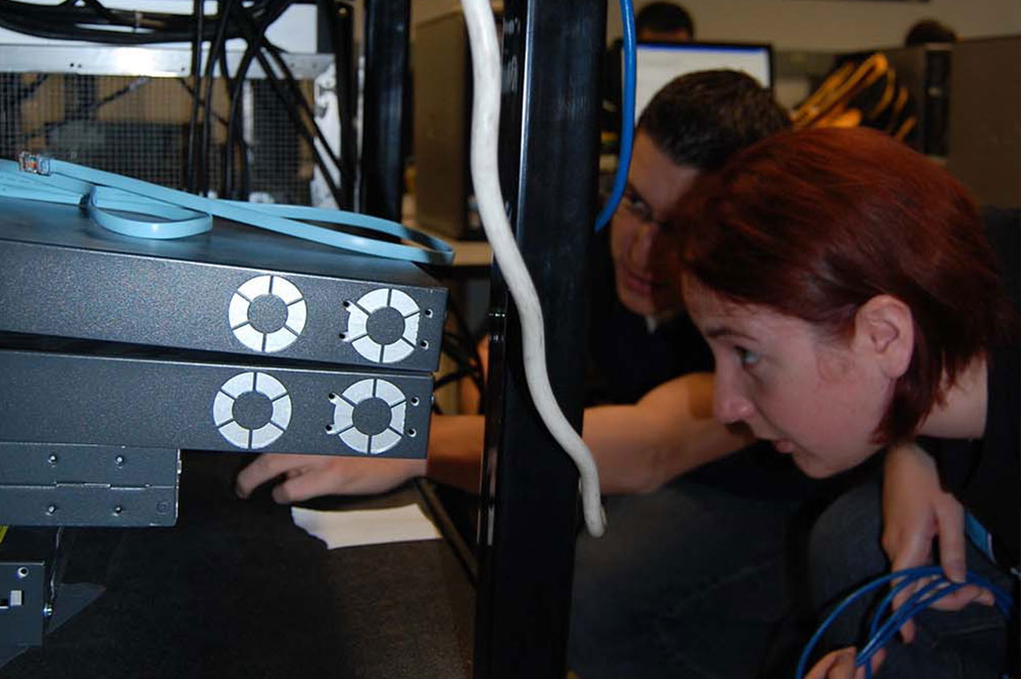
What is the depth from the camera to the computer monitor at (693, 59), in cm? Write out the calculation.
Edge pixels: (636, 80), (772, 80)
Real size across the view: about 30.5 cm
Apparent size = 772 - 636 = 136 px
Focal length: about 1040 px
Distance = focal length * real size / apparent size = 1040 * 30.5 / 136 = 233.2 cm
